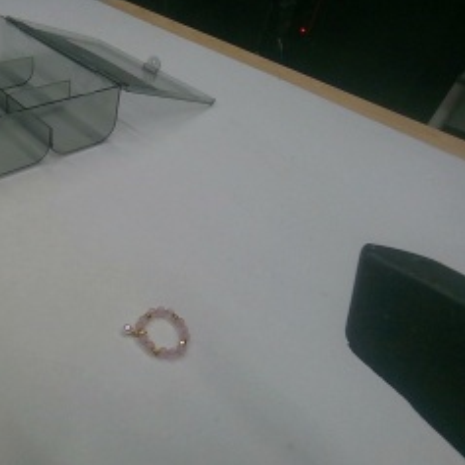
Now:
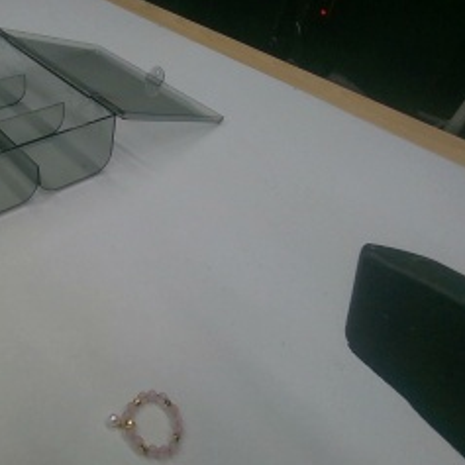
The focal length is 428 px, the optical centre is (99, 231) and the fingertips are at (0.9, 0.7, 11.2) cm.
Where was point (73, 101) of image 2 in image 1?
[79, 77]
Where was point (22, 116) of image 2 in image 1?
[33, 90]
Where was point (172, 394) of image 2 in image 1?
[178, 311]
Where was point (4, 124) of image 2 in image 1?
[17, 95]
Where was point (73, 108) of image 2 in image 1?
[79, 84]
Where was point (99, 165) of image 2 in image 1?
[103, 135]
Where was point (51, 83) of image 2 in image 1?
[58, 62]
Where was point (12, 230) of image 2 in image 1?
[26, 186]
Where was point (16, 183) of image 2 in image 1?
[28, 146]
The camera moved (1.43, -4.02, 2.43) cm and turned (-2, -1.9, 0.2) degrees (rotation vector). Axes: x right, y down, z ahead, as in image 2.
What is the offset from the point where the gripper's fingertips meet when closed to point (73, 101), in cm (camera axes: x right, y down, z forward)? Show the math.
In image 1: (79, 77)
Lens distortion: small
Without the rotation = (79, 77) rotated by (2, 1.9, -0.2) degrees = (92, 60)
Parallax in y = 60 − 101 = -41 px
Pixels from centre = 60 − 231 = -171 px
Depth = (focal length × move down − pixels from centre × move ahead) ÷ parallax = (428 × (-4.02) − (-171) × 2.43) ÷ (-41) = (-1720.56 − (-415.53)) ÷ (-41) = -1305.03 ÷ (-41) = 31.8 cm
Right of the camera = (x − centre x) × depth ÷ focal length = (73 − 99) × 31.8 ÷ 428 = -1.9 cm
Down from the camera = (y − centre y) × depth ÷ focal length = (101 − 231) × 31.8 ÷ 428 = -9.7 cm
From the fingertips = (right, down, depth) − fingertips = (-1.9, -9.7, 31.8) − (0.9, 0.7, 11.2) = (-2.8, -10.4, 20.6) cm
Would the fingertips close on that exact spot? no
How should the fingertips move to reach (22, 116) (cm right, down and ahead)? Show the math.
In image 1: (33, 90)
Lens distortion: small
Without the rotation = (33, 90) rotated by (2, 1.9, -0.2) degrees = (46, 74)
Parallax in y = 74 − 116 = -42 px
Pixels from centre = 74 − 231 = -157 px
Depth = (focal length × move down − pixels from centre × move ahead) ÷ parallax = (428 × (-4.02) − (-157) × 2.43) ÷ (-42) = (-1720.56 − (-381.51)) ÷ (-42) = -1339.05 ÷ (-42) = 31.9 cm
Right of the camera = (x − centre x) × depth ÷ focal length = (22 − 99) × 31.9 ÷ 428 = -5.7 cm
Down from the camera = (y − centre y) × depth ÷ focal length = (116 − 231) × 31.9 ÷ 428 = -8.6 cm
From the fingertips = (right, down, depth) − fingertips = (-5.7, -8.6, 31.9) − (0.9, 0.7, 11.2) = (-6.6, -9.3, 20.7) cm
Would the fingertips close on that exact spot? no
